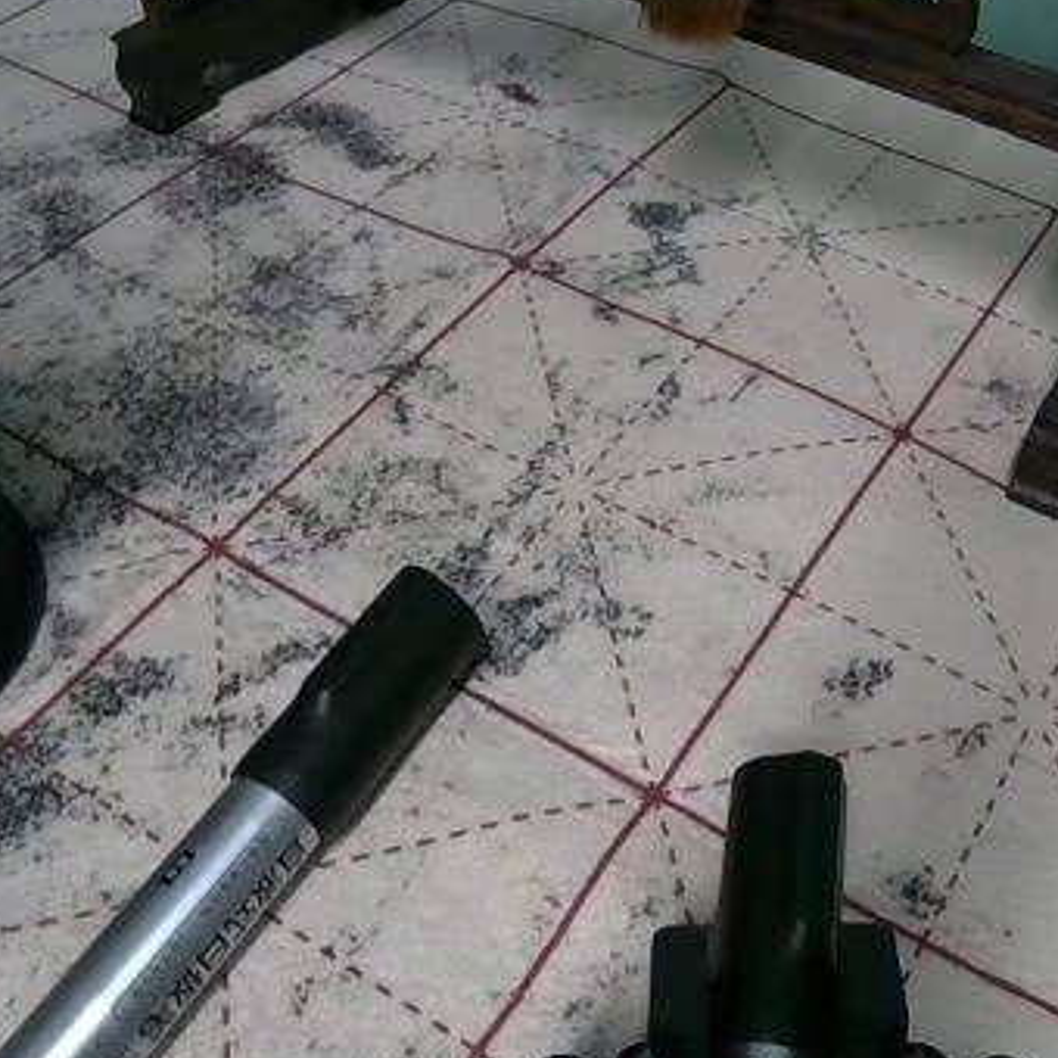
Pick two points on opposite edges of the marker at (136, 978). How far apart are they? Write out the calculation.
Real size ≈ 1.6 cm
Edges: (93, 942), (181, 1016)
Size in pixels = √((181 − 93)² + (1016 − 942)²) = 115 px
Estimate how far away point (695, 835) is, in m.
0.204
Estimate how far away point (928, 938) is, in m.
0.194
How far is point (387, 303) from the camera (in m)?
0.283
